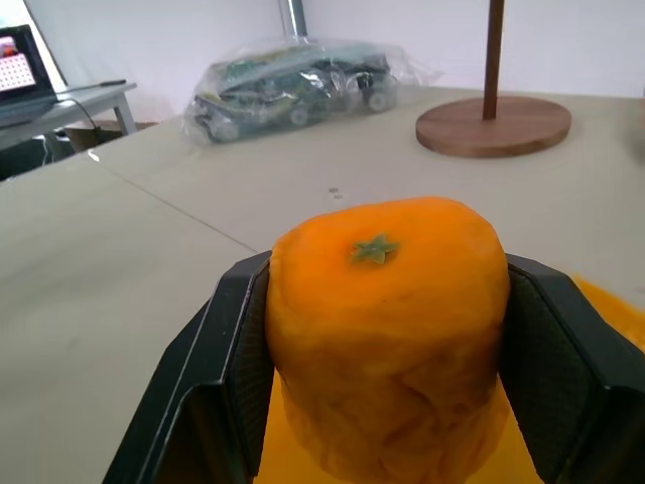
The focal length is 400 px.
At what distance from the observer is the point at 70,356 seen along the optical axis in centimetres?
22.0

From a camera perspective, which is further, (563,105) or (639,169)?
(563,105)

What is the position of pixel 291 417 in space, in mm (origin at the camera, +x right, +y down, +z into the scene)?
(-6, 39, 89)

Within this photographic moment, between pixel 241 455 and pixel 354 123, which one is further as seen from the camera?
pixel 354 123

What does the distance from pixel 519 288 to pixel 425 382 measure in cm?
2.6

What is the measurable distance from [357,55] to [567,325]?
501 mm

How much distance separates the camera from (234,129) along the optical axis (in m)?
0.495

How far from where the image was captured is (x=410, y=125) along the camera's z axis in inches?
17.62

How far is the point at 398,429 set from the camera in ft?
0.244

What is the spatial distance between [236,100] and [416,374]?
1.593 ft

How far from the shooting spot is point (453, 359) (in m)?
0.067

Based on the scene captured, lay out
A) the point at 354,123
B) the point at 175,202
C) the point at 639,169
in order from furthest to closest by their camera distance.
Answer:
the point at 354,123 → the point at 175,202 → the point at 639,169

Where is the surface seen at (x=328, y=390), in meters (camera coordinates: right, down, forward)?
(0.002, 0.027, 0.072)

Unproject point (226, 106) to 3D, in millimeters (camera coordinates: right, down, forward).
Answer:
(-115, -171, 499)

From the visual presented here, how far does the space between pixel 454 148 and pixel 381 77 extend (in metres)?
0.196

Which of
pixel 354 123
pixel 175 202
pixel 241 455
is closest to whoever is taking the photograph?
pixel 241 455

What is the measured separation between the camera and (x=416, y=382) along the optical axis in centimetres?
6.8

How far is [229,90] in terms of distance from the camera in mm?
500

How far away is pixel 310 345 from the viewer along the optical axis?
0.069m

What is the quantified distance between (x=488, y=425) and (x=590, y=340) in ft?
0.110

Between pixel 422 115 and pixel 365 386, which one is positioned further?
pixel 422 115

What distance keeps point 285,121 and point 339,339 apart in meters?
0.460

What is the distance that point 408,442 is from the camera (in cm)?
7.6
